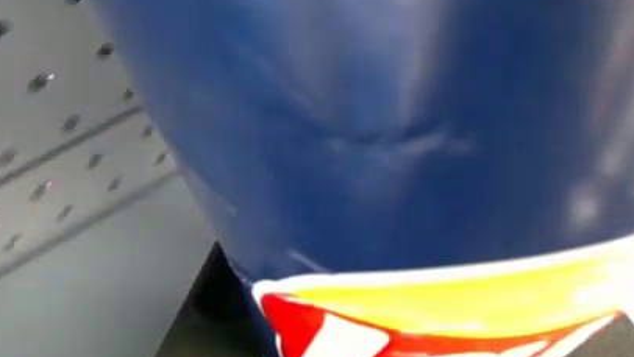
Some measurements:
Determine whether the spot at [130, 289] is located at a distance greater than 0.1 meters from the camera.
yes
So how far away from us is the spot at [166, 217] in this picture? I need it in m. Leave out the unit.
0.233
How far from the camera would you say the spot at [83, 306] is? I need it in m. Leave out the unit.
0.214
